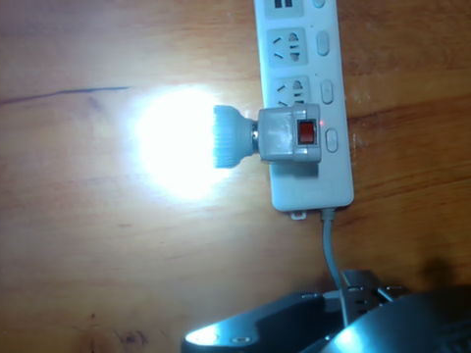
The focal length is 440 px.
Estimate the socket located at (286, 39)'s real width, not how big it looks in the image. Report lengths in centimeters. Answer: Close to 3.3 centimeters.
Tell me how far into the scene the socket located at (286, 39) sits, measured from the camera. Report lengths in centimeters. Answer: 38.1 centimeters or so.
